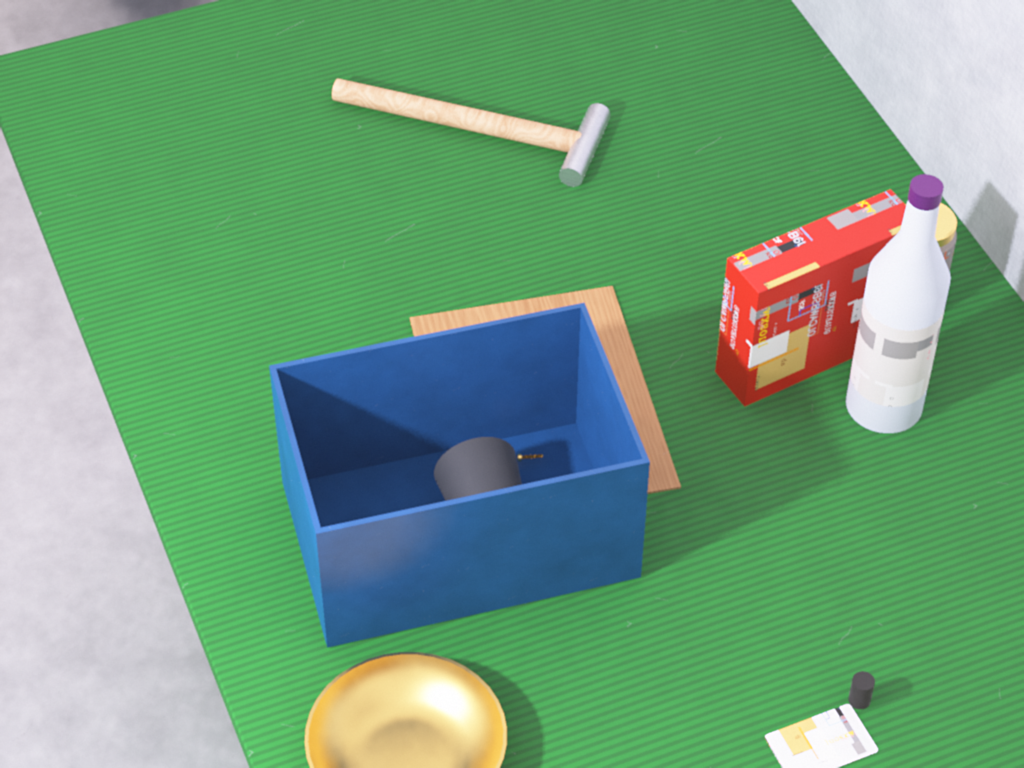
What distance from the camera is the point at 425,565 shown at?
2014mm

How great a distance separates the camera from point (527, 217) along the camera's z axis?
2.439 meters

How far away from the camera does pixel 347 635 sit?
206.0 cm

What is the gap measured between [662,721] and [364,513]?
358 mm

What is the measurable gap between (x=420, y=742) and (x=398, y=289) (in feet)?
1.827

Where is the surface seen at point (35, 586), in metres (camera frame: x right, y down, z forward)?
(-0.612, 0.260, 2.909)

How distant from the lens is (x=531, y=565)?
2058mm

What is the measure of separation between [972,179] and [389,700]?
2.816 feet

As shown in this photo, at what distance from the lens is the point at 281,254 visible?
2.401 meters

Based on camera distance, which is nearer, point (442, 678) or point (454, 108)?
point (442, 678)

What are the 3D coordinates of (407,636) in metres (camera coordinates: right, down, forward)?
(-0.096, 0.232, 2.077)

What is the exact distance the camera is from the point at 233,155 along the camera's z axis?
8.206 feet

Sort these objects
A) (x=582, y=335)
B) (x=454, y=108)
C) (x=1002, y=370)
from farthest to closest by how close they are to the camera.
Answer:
(x=454, y=108) > (x=1002, y=370) > (x=582, y=335)

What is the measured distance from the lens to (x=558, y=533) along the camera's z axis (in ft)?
6.669

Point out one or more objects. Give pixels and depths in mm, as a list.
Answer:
- card (822, 741): 2004 mm
- box (800, 298): 2181 mm

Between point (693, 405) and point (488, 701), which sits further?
point (693, 405)

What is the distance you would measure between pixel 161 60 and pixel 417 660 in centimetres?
90.9

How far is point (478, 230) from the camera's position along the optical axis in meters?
2.426
